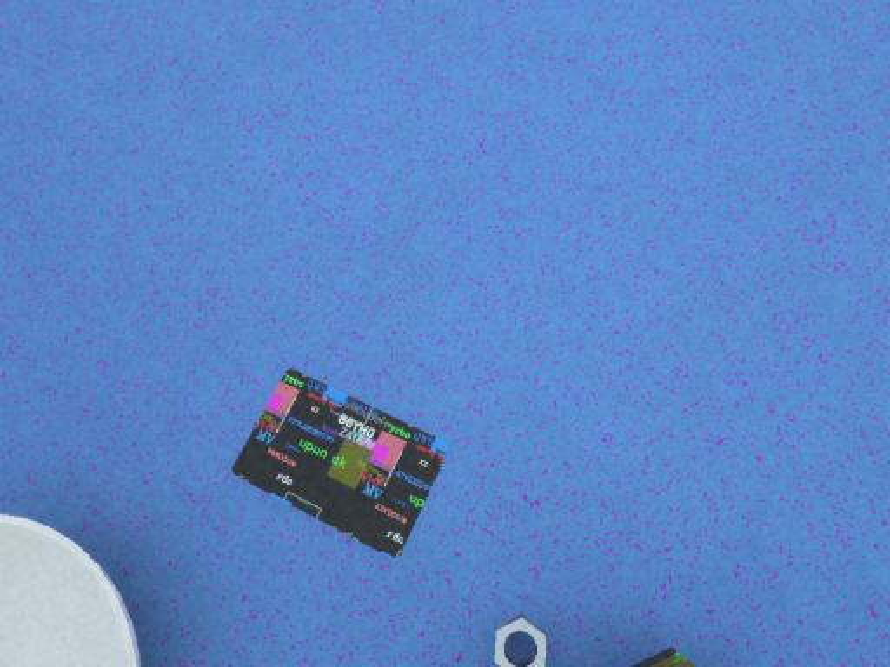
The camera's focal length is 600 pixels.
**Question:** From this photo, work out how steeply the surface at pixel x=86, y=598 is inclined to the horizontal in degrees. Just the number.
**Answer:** 36

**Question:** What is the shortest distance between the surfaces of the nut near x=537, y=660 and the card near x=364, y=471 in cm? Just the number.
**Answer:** 4.8

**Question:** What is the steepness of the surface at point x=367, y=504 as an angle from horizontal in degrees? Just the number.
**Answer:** 0

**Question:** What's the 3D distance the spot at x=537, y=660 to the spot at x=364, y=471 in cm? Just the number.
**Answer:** 10.3

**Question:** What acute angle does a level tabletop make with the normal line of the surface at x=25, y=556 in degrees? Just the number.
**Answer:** 45

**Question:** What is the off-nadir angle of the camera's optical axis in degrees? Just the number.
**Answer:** 18

